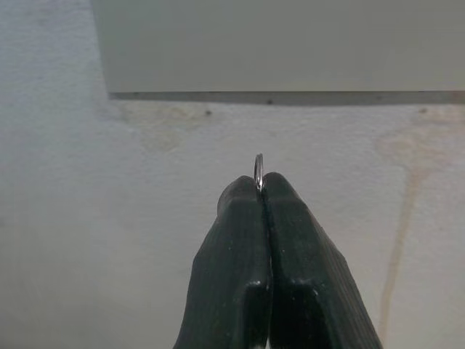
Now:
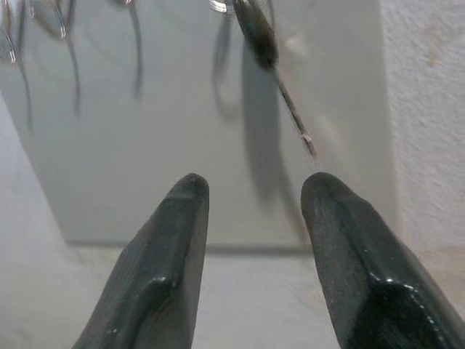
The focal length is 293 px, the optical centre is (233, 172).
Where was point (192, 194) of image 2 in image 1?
on the gripper
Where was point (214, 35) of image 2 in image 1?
out of view
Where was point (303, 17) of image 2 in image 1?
out of view
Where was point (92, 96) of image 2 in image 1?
out of view
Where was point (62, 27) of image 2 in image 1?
out of view
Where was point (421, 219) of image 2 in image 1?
out of view
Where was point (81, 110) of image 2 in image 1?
out of view
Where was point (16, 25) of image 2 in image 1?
out of view
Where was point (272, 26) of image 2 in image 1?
out of view
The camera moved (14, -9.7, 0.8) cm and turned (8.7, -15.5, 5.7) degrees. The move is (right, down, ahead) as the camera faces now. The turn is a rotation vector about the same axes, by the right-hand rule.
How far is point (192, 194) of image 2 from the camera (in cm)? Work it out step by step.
Same point in image 1: it moves with the camera, so can't triangulate
Depth ~ 8.2 cm
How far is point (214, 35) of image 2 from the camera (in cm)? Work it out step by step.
Same point in image 1: out of view, so can't triangulate
Depth ~ 14.9 cm
